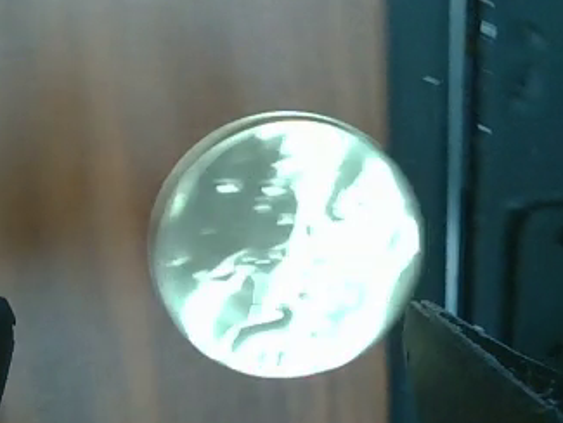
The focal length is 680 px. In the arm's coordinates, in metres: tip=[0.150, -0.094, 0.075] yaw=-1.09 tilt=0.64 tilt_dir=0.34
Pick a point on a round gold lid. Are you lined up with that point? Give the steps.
Round gold lid: at (286, 238)
Spot straight below the gripper: (195, 245)
Gap right in the picture ≈ 0.028 m
Gap up in the picture ≈ 0.001 m
Picture right, in the arm's axes = (cos(yaw), sin(yaw)) = (cos(-1.09), sin(-1.09)) = (0.462, -0.887)
Picture up, in the arm's axes = (-sin(yaw), cos(yaw)) = (0.887, 0.462)
Move = gap right * picture right + gap up * picture up = 0.028 * (0.462, -0.887) + 0.001 * (0.887, 0.462) = (0.014, -0.024) m
Goal = tip + move = (0.150, -0.094) + (0.014, -0.024) = (0.164, -0.118) m
Length of the move = sqrt(0.014^2 + (-0.024)^2) = 0.028 m
Lined up (within 0.02 m)? 0.028 >= 0.02, so no
